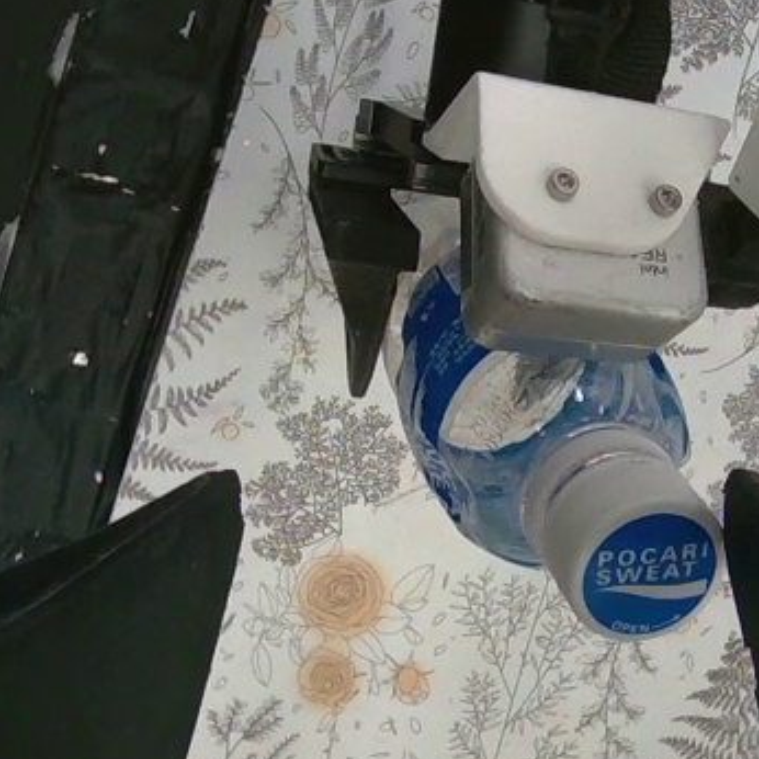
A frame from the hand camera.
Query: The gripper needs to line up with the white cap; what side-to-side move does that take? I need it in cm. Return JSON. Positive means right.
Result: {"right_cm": 2.4}
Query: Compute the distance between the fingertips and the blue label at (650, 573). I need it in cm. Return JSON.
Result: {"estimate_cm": 3.2}
